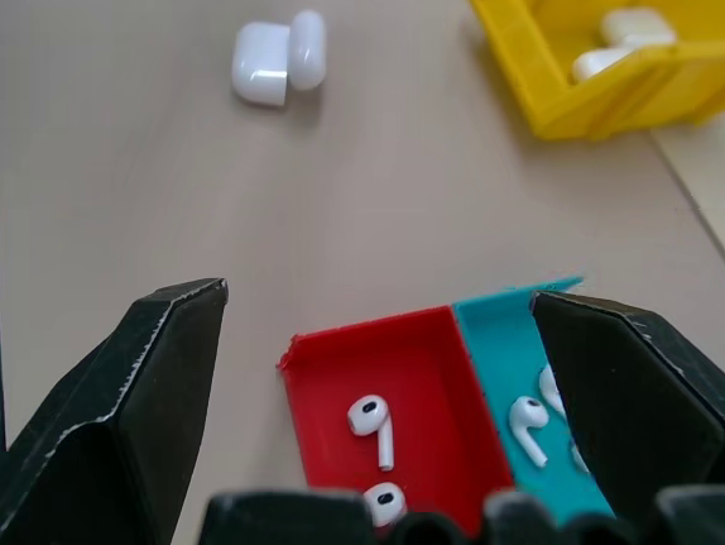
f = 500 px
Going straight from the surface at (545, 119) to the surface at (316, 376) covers 191 millimetres.
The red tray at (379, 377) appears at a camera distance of 220 millimetres.
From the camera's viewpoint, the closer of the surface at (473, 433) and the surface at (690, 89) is the surface at (473, 433).
